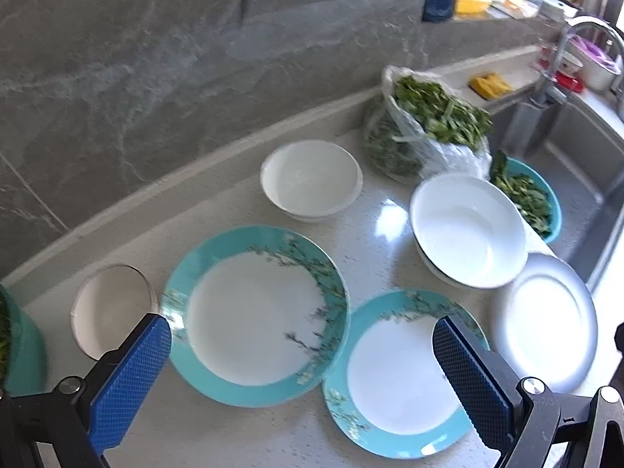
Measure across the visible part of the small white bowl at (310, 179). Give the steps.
Actual size ~ 11.5 cm
Opposite edges: (269, 199), (353, 157)
Size in the image = sqrt((353 - 269)**2 + (199 - 157)**2) = 94 px
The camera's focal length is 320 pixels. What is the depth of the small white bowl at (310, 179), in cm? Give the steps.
Distance from the camera = focal length * actual size / size in the image = 320 * 11.5 / 94 = 39.1 cm
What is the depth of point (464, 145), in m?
0.380
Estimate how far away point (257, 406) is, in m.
0.273
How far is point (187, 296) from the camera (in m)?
0.342
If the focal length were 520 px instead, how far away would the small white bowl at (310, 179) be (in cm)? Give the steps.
Distance from the camera = focal length * actual size / size in the image = 520 * 11.5 / 94 = 63.6 cm
